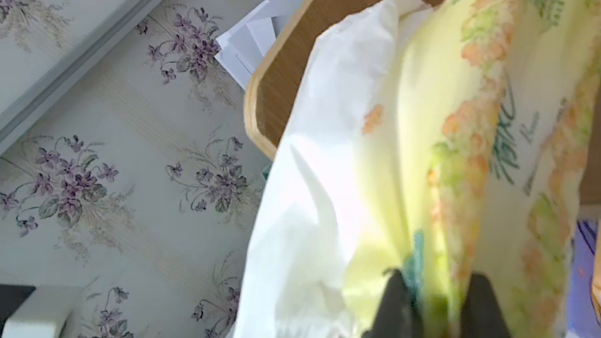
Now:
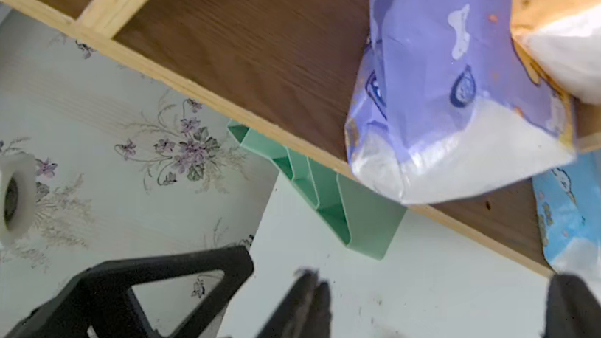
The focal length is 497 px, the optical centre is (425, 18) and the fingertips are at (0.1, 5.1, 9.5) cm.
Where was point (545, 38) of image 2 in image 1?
out of view
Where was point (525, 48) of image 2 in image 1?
[599, 301]
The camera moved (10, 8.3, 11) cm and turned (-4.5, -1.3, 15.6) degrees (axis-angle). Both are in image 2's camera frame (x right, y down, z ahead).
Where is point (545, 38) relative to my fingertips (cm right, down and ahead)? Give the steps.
Match in image 1: out of view, so can't triangulate
Estimated depth ≈ 16.3 cm
Right of the camera = (x - centre x) · depth / focal length = (545 - 425) · 16.3 / 497 = 3.9 cm
Down from the camera = (y - centre y) · depth / focal length = (38 - 18) · 16.3 / 497 = 0.7 cm
From the fingertips = (right, down, depth) - fingertips = (3.9, 0.7, 16.3) - (0.1, 5.1, 9.5) = (3.8, -4.4, 6.8) cm
If I closed now, would that point be between the fingertips? no
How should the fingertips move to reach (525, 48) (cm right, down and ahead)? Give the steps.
Match in image 1: (599, 301)
Lens distortion: small, but non-square pixels can throw off triangulation
Estimated depth ≈ 17.2 cm
Right of the camera = (x - centre x) · depth / focal length = (525 - 425) · 17.2 / 497 = 3.5 cm
Down from the camera = (y - centre y) · depth / focal length = (48 - 18) · 17.2 / 497 = 1.0 cm
From the fingertips = (right, down, depth) - fingertips = (3.5, 1.0, 17.2) - (0.1, 5.1, 9.5) = (3.4, -4.1, 7.7) cm
If I closed now, would that point be between the fingertips? no
